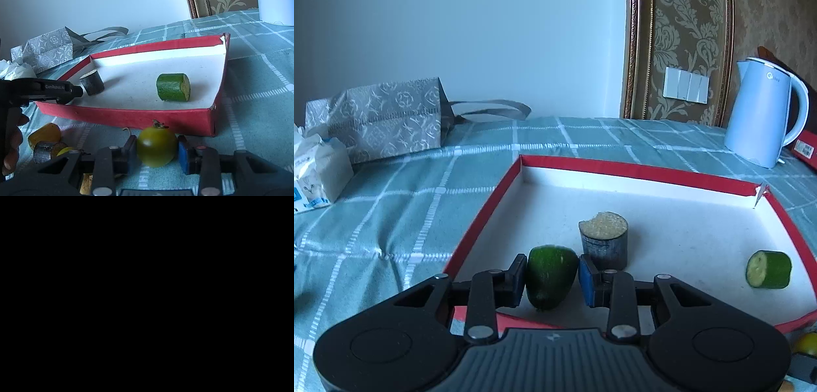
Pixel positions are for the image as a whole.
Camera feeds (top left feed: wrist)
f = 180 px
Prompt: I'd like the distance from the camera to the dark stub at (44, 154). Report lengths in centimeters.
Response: Looking through the camera, the dark stub at (44, 154) is about 16.5cm away.

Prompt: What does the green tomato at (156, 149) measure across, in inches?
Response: The estimated width of the green tomato at (156, 149) is 1.3in.

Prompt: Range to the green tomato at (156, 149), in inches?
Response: Relative to the camera, the green tomato at (156, 149) sits at a depth of 4.9in.

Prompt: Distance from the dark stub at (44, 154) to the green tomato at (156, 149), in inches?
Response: The green tomato at (156, 149) and the dark stub at (44, 154) sit about 5.1in from each other.

